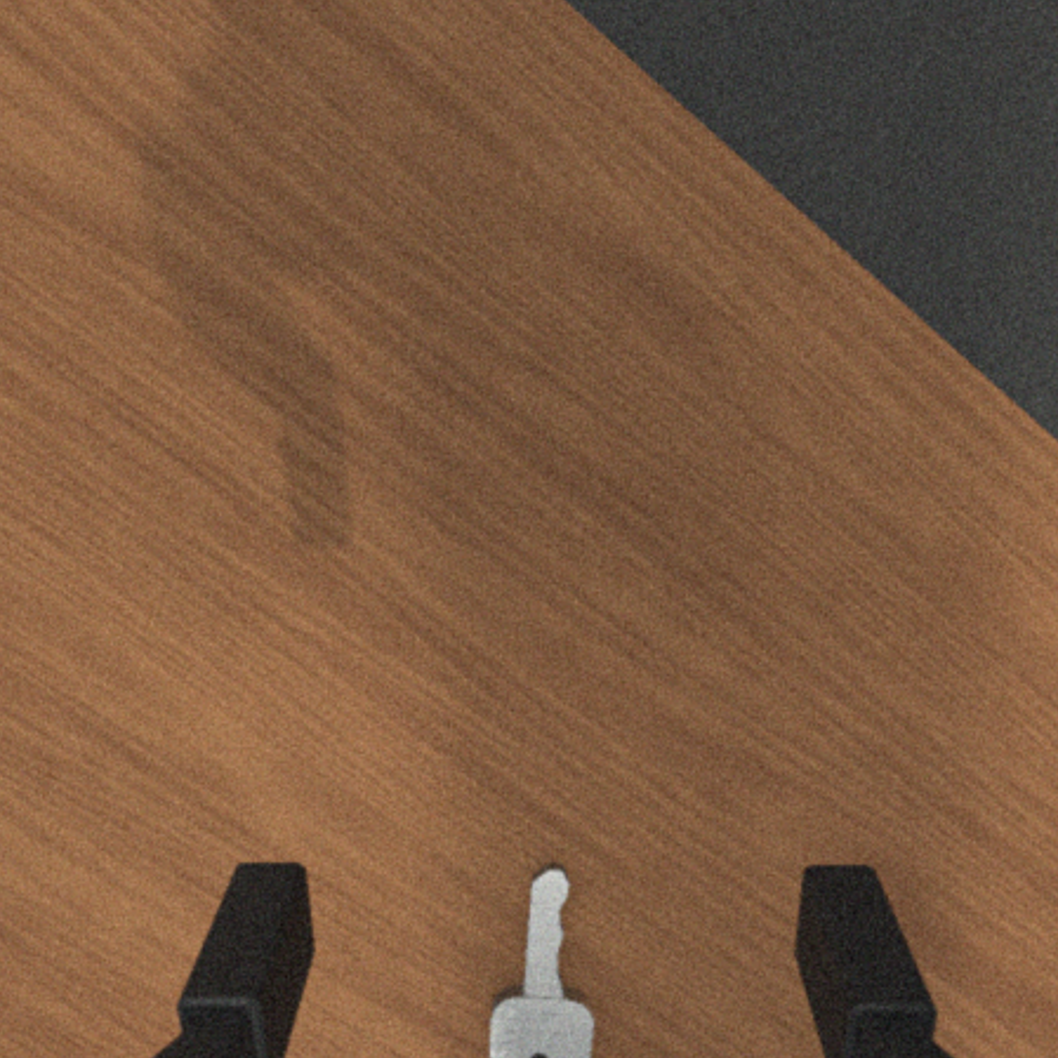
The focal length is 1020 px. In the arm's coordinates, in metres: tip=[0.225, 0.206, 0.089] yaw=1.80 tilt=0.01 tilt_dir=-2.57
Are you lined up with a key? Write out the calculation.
Key: pixel (543, 997)
Spot straight below the gripper: (553, 704)
Gap right in the picture ~ -0.002 m
Gap up in the picture ~ -0.063 m
Picture right, in the arm's axes = (cos(yaw), sin(yaw)) = (cos(1.80), sin(1.80)) = (-0.227, 0.974)
Picture up, in the arm's axes = (-sin(yaw), cos(yaw)) = (-0.974, -0.227)
Move = gap right * picture right + gap up * picture up = -0.002 * (-0.227, 0.974) + (-0.063) * (-0.974, -0.227) = (0.062, 0.012) m
Target = tip + move = (0.225, 0.206) + (0.062, 0.012) = (0.287, 0.218) m
Length of the move = sqrt(0.062**2 + 0.012**2) = 0.063 m
Lined up (within 0.02 m)? 0.063 >= 0.02, so no
